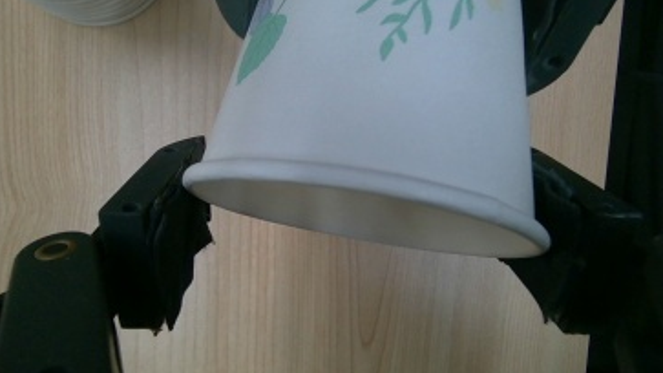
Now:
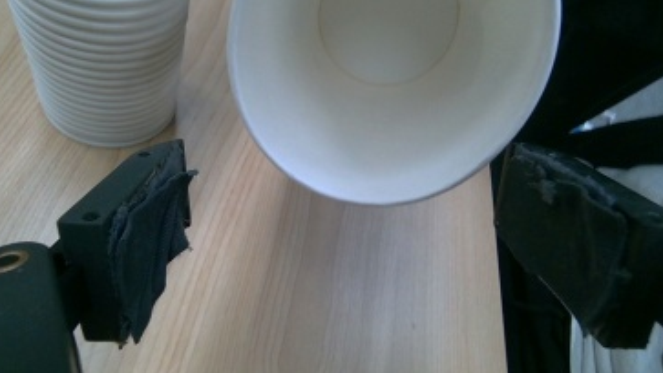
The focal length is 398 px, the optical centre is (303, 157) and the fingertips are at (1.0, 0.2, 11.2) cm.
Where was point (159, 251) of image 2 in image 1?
[188, 243]
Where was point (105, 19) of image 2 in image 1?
out of view
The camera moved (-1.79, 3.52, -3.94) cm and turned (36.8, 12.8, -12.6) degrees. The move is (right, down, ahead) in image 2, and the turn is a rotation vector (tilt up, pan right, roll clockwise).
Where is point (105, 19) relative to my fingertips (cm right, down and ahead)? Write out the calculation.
Same point in image 1: out of view, so can't triangulate
Estimated depth: about 14.7 cm
Right of the camera = (x - centre x) * depth / focal length = (105 - 303) * 14.7 / 398 = -7.3 cm
Down from the camera = (y - centre y) * depth / focal length = (19 - 157) * 14.7 / 398 = -5.1 cm
From the fingertips = (right, down, depth) - fingertips = (-7.3, -5.1, 14.7) - (1.0, 0.2, 11.2) = (-8.3, -5.3, 3.5) cm
Between the fingers? no
